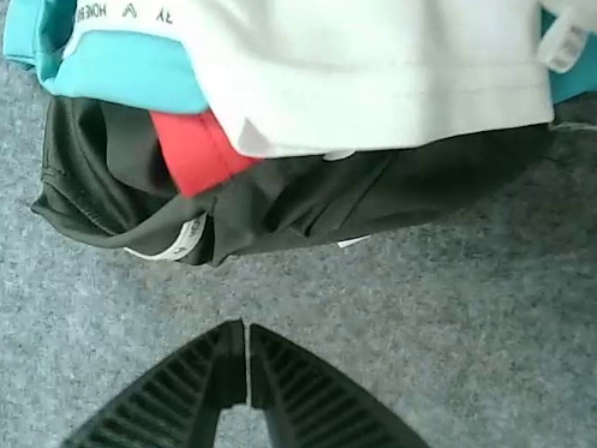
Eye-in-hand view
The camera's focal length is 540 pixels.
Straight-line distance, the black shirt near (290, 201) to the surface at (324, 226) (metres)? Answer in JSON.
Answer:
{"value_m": 0.017}
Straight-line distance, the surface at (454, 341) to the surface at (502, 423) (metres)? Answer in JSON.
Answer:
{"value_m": 0.035}
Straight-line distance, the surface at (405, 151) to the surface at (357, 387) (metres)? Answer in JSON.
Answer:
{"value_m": 0.113}
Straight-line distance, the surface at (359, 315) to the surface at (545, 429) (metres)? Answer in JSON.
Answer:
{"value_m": 0.080}
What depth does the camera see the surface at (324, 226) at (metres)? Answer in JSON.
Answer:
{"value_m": 0.203}
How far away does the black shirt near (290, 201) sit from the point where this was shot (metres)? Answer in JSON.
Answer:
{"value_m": 0.197}
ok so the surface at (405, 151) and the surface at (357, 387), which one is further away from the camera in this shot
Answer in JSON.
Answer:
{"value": "surface at (405, 151)"}
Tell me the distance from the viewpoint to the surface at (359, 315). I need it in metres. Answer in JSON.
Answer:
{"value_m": 0.221}
